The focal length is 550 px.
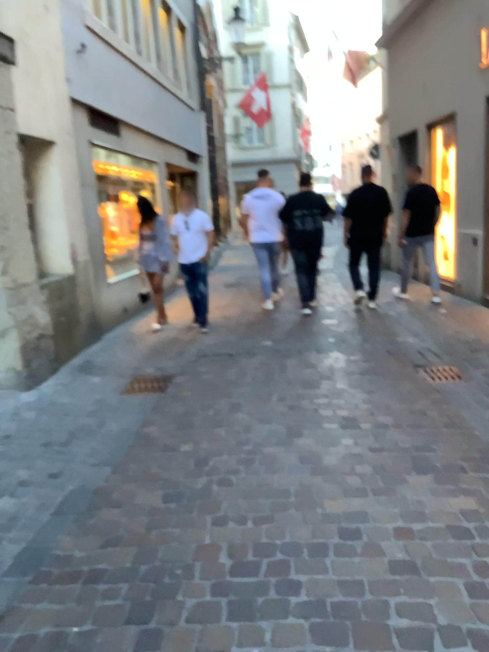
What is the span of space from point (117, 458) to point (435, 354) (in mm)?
2742

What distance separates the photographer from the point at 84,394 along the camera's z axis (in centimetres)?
427

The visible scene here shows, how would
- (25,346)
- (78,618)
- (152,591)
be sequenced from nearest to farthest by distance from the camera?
(78,618) → (152,591) → (25,346)

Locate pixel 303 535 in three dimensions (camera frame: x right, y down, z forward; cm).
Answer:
(24, 89, 225)

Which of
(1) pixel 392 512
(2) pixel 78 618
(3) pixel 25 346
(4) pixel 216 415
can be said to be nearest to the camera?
(2) pixel 78 618

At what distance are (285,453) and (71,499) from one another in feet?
3.74

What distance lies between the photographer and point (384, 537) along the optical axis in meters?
2.19

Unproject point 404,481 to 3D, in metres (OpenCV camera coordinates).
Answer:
(0.78, 0.79, 2.65)

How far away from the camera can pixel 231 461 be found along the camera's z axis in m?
2.97

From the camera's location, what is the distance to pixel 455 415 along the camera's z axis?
3.67m

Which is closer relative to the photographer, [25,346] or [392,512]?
[392,512]

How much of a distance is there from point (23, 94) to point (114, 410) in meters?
2.63

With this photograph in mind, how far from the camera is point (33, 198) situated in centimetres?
457

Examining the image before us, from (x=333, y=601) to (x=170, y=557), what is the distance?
68 cm

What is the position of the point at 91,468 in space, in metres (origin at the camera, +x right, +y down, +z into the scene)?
(-0.84, 0.83, 3.04)

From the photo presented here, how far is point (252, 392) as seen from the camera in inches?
158

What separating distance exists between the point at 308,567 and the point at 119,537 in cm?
83

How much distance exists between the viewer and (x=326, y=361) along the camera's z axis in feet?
14.5

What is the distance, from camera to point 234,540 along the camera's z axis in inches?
88.5

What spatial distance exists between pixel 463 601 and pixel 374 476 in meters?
0.89

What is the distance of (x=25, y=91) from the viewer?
4.41 meters

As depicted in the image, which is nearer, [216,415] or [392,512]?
[392,512]

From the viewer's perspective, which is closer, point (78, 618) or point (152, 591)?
point (78, 618)
